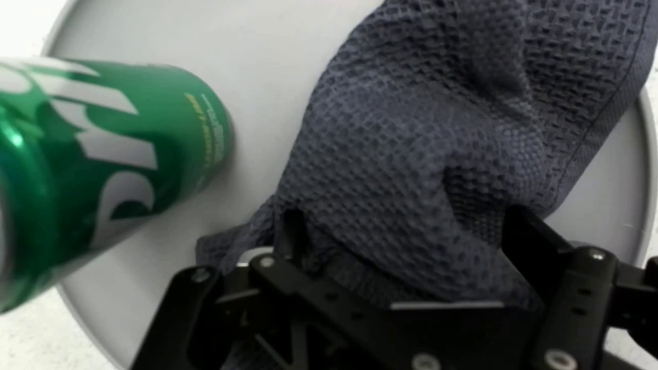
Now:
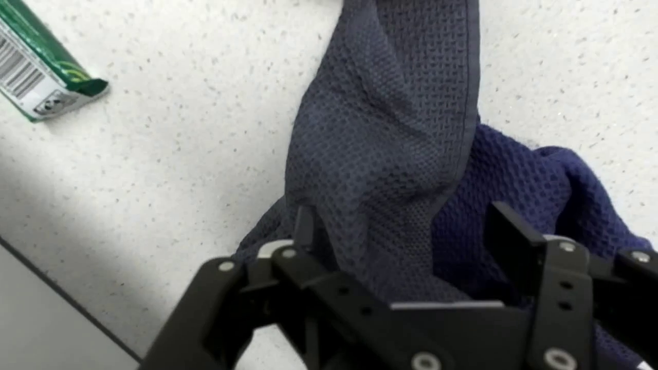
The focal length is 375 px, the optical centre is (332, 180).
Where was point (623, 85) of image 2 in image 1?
out of view
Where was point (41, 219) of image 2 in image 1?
out of view
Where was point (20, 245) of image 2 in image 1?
out of view
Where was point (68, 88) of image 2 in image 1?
out of view
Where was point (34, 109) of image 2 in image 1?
out of view
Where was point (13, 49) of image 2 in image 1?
out of view
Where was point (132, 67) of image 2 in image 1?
out of view
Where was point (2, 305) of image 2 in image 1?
out of view
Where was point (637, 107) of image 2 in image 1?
out of view
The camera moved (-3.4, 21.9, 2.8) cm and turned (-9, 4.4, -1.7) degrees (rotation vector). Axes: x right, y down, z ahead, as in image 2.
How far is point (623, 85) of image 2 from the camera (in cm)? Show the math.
Same point in image 1: out of view, so can't triangulate
Depth by eye ≈ 23.2 cm
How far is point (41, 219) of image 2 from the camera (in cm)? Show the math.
Same point in image 1: out of view, so can't triangulate
Depth by eye ≈ 28.0 cm
